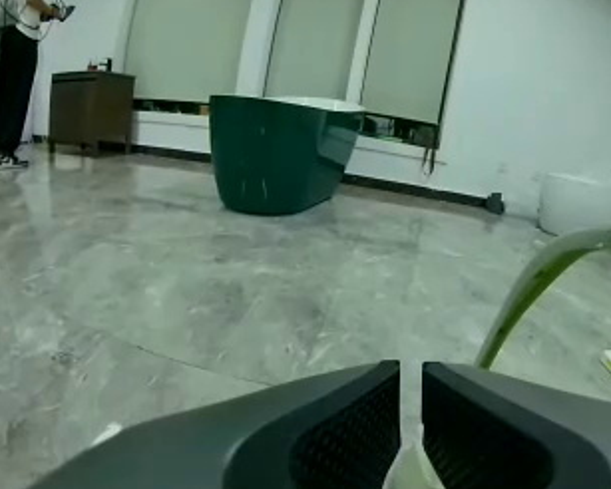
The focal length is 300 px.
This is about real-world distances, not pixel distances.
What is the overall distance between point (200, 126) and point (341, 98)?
133.8 cm

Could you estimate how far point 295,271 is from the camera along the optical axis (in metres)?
0.929

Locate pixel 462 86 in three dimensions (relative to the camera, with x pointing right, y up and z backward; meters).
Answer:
(1.228, 1.346, -2.054)

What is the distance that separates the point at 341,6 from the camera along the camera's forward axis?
224.1 cm

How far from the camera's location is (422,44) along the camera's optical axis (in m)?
2.142

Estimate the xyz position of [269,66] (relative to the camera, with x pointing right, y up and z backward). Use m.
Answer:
(-0.411, 1.595, -2.586)

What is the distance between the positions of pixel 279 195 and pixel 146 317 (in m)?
0.856

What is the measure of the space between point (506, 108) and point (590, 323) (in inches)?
84.71

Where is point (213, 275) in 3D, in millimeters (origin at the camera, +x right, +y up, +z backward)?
(-254, -85, -870)

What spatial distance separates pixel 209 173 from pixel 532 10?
3042 mm

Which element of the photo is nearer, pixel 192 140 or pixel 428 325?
pixel 428 325

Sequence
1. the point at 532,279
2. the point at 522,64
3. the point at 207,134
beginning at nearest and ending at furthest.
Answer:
the point at 532,279
the point at 522,64
the point at 207,134

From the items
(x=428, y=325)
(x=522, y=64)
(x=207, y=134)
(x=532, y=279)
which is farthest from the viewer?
(x=207, y=134)

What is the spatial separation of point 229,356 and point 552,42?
122.75 inches

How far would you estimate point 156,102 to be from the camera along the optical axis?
3012mm

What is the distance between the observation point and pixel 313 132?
1308 millimetres

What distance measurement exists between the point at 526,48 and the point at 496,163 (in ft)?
3.591

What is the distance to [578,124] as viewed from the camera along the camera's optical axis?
177.5 centimetres

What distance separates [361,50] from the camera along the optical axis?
7.401ft

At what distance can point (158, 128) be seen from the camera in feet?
9.659

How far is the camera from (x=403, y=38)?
2177mm

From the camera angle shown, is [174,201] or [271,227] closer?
[271,227]

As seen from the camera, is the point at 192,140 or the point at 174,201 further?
the point at 192,140
